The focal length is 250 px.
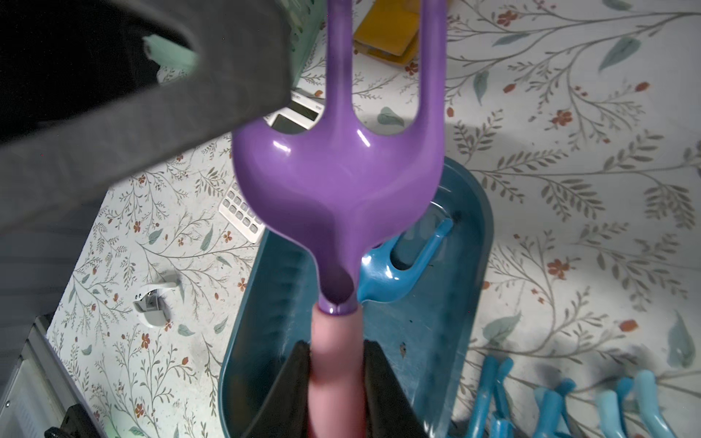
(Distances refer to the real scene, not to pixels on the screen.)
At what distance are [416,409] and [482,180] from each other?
0.19 m

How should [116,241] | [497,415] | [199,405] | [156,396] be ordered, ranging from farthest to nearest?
[116,241] > [156,396] > [199,405] > [497,415]

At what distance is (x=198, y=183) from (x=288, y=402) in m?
0.36

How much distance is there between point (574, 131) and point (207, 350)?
0.42m

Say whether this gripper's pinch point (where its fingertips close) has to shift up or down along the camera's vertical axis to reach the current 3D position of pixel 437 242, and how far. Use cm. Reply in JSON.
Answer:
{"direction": "up", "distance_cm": 2.9}

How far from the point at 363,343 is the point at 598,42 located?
0.967ft

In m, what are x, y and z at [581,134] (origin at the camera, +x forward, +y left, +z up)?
(0.196, -0.194, 0.060)

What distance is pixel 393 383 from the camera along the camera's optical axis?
70mm

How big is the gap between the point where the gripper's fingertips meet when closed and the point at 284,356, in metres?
0.18

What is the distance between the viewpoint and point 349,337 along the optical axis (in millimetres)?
78

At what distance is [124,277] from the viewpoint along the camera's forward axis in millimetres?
379

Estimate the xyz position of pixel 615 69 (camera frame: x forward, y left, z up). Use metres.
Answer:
(0.195, -0.220, 0.107)

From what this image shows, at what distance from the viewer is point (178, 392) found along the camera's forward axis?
299mm

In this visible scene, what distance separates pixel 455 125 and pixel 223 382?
29.3cm

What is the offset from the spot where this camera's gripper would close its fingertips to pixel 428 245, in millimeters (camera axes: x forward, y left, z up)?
(114, -75, 26)

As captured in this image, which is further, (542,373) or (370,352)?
(542,373)

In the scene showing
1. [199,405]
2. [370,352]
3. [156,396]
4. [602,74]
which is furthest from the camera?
[156,396]

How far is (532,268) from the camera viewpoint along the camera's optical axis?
0.19m

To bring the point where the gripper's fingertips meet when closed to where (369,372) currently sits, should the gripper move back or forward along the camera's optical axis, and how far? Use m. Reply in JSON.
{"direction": "back", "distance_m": 0.019}

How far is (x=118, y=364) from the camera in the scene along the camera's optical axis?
1.143ft

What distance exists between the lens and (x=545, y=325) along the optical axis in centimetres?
18.4

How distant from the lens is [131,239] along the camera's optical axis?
1.279ft

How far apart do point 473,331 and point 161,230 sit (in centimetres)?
41.5

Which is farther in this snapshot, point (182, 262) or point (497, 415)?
point (182, 262)

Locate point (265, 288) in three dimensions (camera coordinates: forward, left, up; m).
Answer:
(0.224, 0.067, -0.063)

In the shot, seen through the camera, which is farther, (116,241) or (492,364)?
(116,241)

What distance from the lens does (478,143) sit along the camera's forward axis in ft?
0.73
